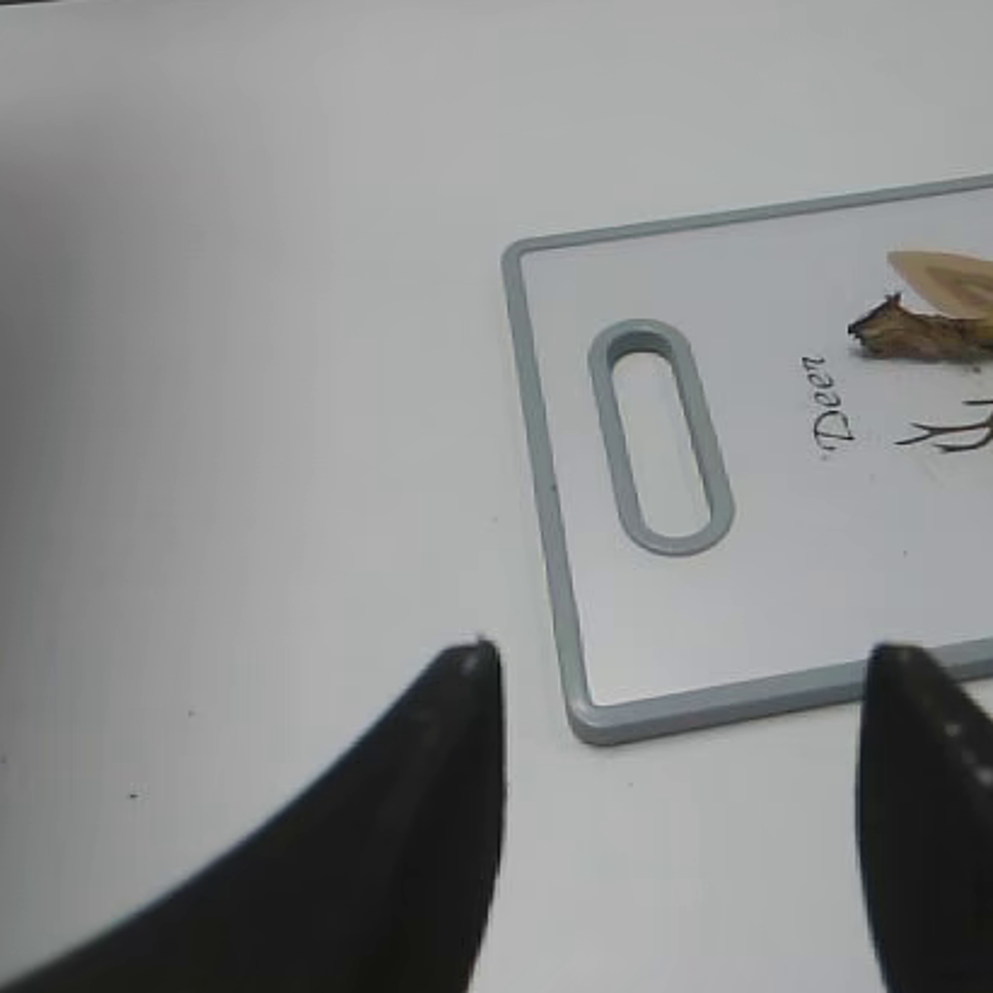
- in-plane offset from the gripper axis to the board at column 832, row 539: 0.055 m to the right; 0.108 m down
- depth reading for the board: 0.403 m
